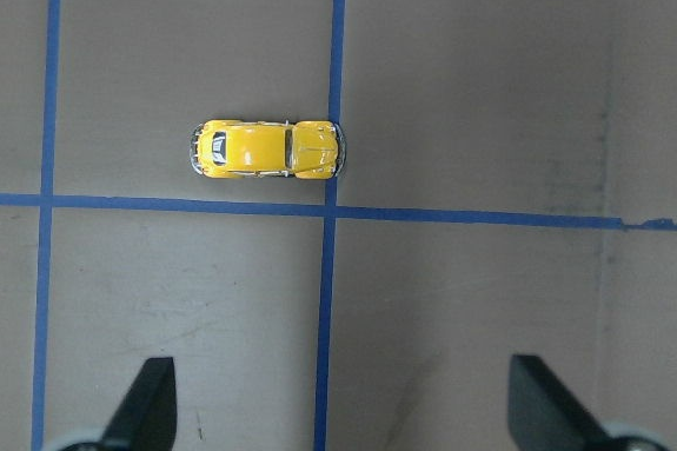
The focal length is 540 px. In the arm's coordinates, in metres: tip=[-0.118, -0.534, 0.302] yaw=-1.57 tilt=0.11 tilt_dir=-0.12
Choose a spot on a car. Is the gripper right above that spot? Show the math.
Car: at (227, 147)
Going straight down, the gripper lands at: (314, 237)
Offset right in the image: about -0.068 m
Offset up in the image: about 0.077 m
Image right, in the arm's axes = (cos(yaw), sin(yaw)) = (cos(-1.57), sin(-1.57)) = (0.001, -1.000)
Image up, in the arm's axes = (-sin(yaw), cos(yaw)) = (1.000, 0.001)
Move = offset right * image right + offset up * image up = -0.068 * (0.001, -1.000) + 0.077 * (1.000, 0.001) = (0.077, 0.068) m
Target = tip + move = (-0.118, -0.534) + (0.077, 0.068) = (-0.041, -0.466) m
Distance to move = sqrt(0.077^2 + 0.068^2) = 0.103 m
Lined up (within 0.02 m)? 0.103 >= 0.02, so no
